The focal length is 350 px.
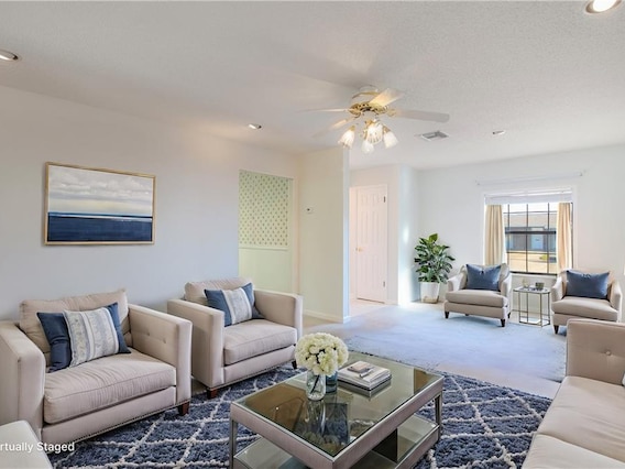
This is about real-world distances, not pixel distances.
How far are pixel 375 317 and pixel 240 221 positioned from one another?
309cm

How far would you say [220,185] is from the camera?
4.32m

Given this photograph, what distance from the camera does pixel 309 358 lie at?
1.86m

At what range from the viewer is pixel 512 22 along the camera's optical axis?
1955 millimetres

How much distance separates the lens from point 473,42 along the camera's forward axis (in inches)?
85.0

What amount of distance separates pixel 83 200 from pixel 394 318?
4.11 meters

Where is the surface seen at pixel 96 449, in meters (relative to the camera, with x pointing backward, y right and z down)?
(-2.05, -1.22, 1.22)

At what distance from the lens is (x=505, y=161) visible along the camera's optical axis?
5.72m

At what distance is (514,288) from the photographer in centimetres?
534

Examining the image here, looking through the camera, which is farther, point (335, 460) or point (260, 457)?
point (260, 457)

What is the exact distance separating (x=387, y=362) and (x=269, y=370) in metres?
1.21

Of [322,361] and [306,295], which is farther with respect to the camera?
[306,295]

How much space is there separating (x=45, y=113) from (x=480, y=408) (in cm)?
419

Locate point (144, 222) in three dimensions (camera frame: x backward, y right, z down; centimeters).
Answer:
(-367, -171, -12)

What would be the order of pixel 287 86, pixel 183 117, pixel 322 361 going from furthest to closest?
pixel 183 117, pixel 287 86, pixel 322 361

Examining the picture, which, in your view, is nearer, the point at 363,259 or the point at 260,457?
the point at 260,457

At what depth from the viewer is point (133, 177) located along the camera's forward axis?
141 inches

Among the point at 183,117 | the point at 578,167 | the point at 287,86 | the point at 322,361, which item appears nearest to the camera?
the point at 322,361

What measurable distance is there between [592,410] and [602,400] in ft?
0.52

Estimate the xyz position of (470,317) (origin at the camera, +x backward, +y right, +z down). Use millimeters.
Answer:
(-5205, 2371, 1245)

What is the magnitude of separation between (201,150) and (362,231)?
12.0 feet

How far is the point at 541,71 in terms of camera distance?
2.52 metres

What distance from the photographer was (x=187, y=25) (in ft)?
6.78
